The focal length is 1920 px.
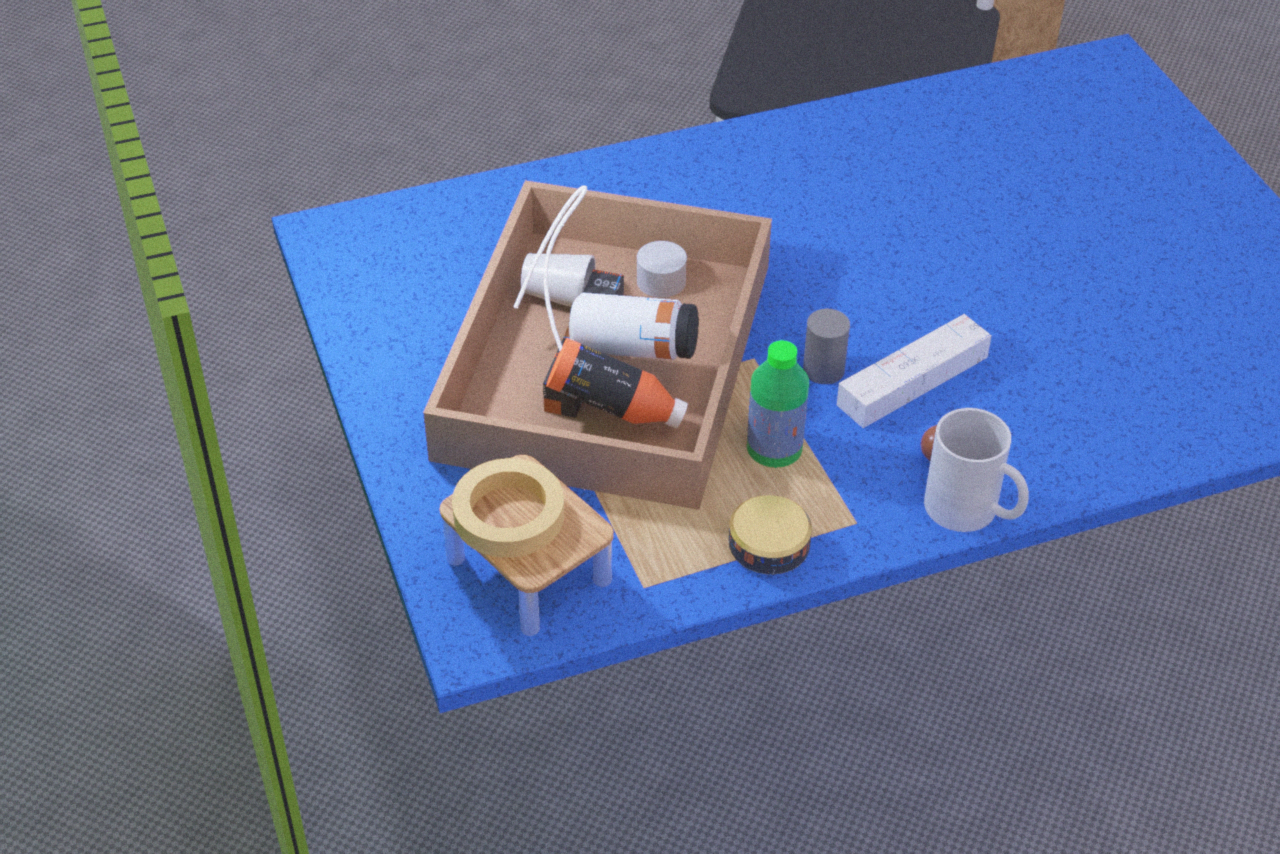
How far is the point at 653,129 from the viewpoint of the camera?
3826 mm

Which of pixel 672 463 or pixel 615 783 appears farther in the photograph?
pixel 615 783

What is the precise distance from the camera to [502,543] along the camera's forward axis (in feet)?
6.122

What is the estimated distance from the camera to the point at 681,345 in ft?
6.762

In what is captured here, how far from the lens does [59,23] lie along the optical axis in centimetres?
406.7

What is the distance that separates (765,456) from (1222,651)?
3.914ft

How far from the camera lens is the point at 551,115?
3.855 meters

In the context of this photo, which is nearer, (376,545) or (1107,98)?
(1107,98)

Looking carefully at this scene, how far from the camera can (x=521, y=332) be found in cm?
221.2

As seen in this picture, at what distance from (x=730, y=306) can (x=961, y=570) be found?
0.963 meters

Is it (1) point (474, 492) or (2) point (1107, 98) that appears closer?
(1) point (474, 492)

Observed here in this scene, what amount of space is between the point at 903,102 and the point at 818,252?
330 millimetres

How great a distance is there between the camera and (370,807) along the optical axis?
2728mm

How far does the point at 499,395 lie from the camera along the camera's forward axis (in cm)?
214.1

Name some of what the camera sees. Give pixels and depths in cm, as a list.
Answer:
- box [913, 370]: 212.7 cm
- bottle [777, 408]: 200.6 cm

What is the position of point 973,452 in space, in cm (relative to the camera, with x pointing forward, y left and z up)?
(202.8, -35.3, -2.7)

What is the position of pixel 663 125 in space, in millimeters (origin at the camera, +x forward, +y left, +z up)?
(3835, -47, 604)

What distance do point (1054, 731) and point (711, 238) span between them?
101.7cm
